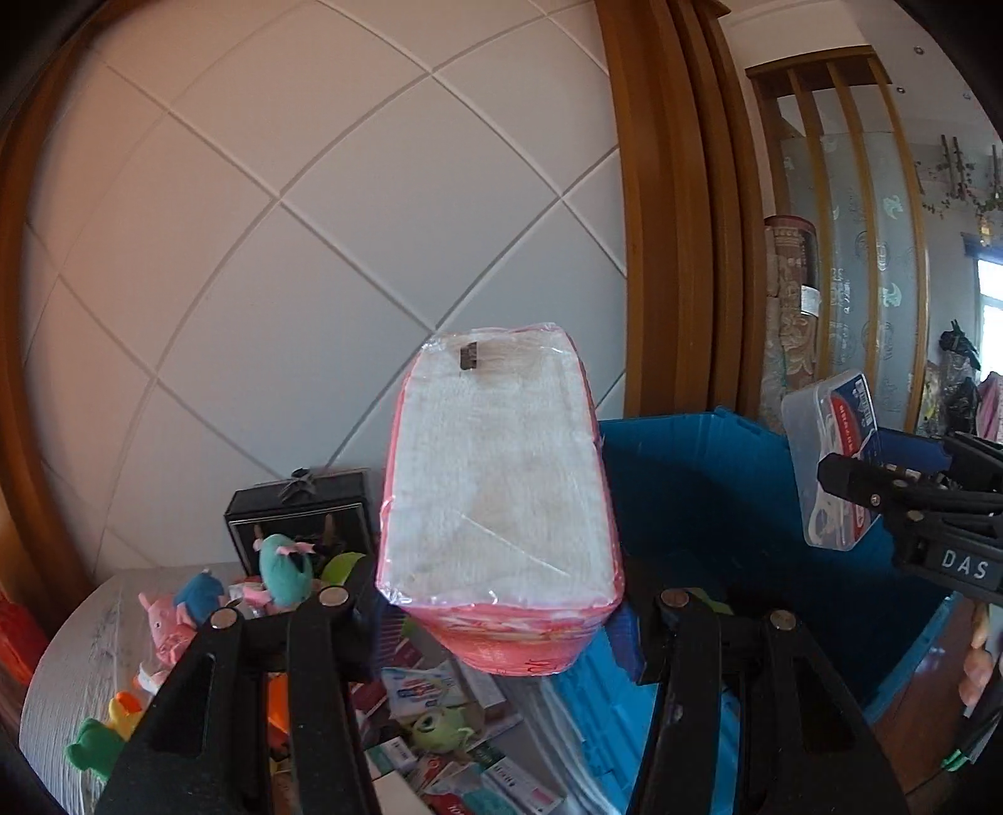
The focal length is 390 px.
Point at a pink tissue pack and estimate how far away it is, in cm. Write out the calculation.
Position in the image: (499, 496)
Edges: (380, 511), (610, 495)
Size in pixels = √((610 − 380)² + (511 − 495)²) = 231 px
True size ≈ 5.2 cm
Distance = focal length × true size ÷ size in pixels = 390 × 5.2 ÷ 231 = 8.8 cm
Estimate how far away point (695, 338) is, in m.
0.882
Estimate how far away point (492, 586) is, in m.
0.072
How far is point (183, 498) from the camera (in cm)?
61.5
